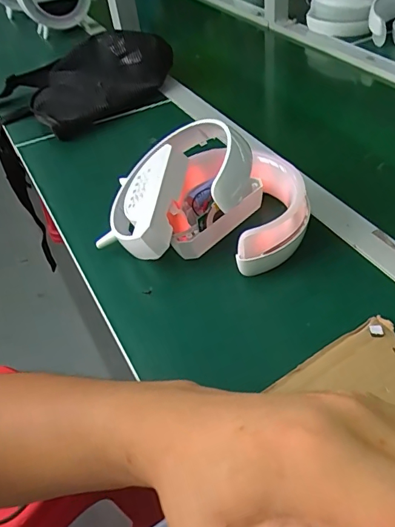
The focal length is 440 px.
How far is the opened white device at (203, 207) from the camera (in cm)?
45.7
